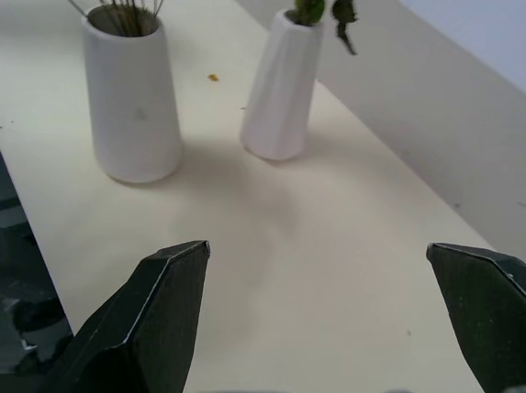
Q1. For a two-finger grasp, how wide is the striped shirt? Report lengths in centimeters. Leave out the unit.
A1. Striped shirt not visible

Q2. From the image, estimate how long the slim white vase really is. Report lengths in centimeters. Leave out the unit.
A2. 14.6

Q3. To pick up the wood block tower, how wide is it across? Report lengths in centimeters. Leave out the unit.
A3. Not in view

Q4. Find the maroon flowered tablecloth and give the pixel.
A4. No maroon flowered tablecloth in view

